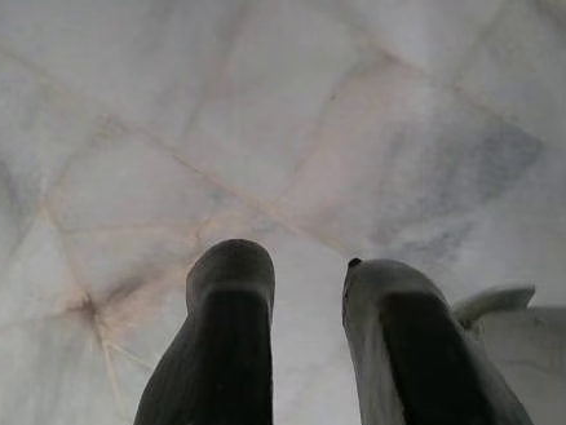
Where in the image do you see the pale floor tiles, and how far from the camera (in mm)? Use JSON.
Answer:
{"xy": [230, 74], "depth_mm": 670}

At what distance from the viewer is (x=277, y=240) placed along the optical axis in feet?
2.133

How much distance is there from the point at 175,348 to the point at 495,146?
645 mm

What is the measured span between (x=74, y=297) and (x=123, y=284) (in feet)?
0.215

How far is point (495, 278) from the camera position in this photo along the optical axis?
0.639m

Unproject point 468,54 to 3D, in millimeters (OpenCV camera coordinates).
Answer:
(230, -196, 663)

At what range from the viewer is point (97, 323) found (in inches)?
25.59

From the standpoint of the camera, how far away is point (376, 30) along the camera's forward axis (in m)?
0.668

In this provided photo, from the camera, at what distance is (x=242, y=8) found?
677 mm

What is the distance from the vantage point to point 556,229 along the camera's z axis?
2.104ft

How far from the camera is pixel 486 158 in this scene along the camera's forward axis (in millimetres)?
650

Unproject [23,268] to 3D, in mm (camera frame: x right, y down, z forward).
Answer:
(-331, 71, 656)

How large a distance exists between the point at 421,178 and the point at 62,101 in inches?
18.37

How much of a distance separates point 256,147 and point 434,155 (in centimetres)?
21.9

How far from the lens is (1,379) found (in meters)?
0.648
